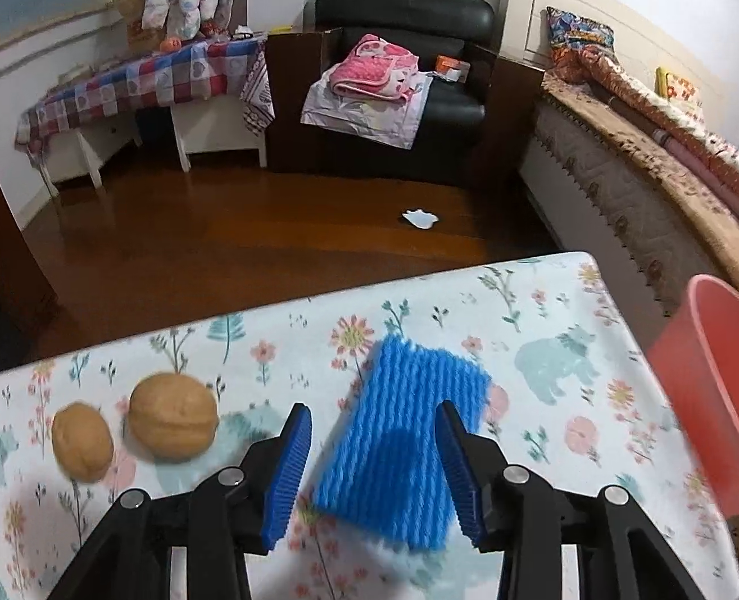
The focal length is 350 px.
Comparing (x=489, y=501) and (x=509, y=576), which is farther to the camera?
(x=489, y=501)

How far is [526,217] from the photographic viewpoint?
1170mm

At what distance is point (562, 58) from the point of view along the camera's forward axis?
1.066 m

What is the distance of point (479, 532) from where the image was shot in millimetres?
61

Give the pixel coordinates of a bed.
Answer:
[660, 167]

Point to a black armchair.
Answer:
(407, 17)

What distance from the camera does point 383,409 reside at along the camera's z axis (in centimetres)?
14.1

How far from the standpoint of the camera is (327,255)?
96.3cm

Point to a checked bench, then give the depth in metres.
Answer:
(143,83), 0.882 metres

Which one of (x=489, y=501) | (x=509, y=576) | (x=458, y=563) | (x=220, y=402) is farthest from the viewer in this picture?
(x=220, y=402)

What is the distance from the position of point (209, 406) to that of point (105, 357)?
0.077 metres

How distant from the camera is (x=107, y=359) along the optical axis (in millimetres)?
140

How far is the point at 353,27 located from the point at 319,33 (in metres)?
0.483

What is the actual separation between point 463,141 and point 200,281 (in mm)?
956

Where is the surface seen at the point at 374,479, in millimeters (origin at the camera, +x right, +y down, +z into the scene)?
(2, 69, 122)

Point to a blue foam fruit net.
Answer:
(412, 438)

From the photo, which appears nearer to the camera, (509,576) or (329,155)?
(509,576)

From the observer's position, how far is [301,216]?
3.528ft

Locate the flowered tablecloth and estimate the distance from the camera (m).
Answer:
(575,449), 0.142 m

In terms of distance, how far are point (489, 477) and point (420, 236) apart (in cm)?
100.2

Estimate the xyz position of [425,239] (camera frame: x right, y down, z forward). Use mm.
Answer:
(169, -184, 1031)

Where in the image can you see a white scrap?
(420, 219)

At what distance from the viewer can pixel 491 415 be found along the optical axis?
15.4 centimetres
